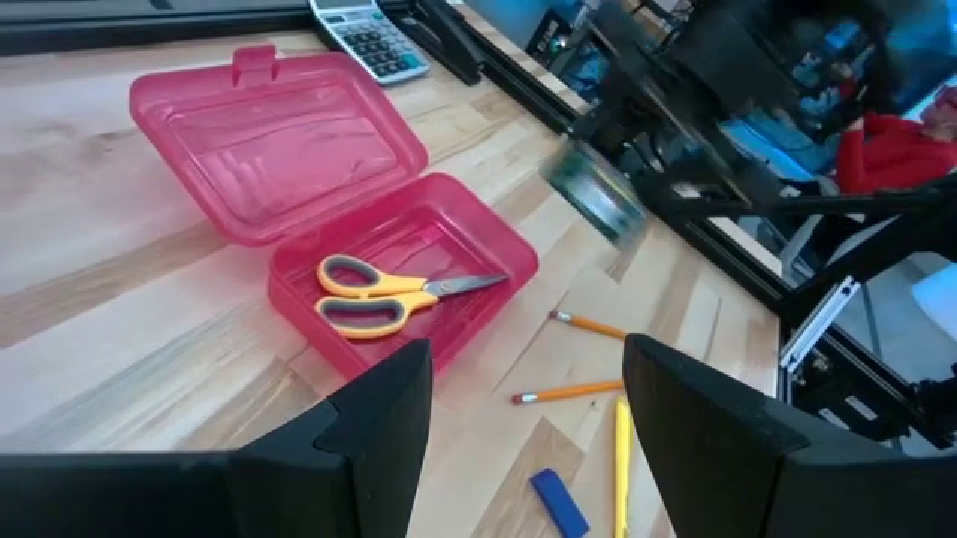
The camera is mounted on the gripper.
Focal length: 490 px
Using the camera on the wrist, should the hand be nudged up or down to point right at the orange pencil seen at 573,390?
down

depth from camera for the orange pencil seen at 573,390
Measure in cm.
42.2cm

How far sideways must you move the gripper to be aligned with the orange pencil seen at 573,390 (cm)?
6.7cm to the right

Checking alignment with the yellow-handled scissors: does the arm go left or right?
left

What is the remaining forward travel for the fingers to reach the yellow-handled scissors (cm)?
26.1cm

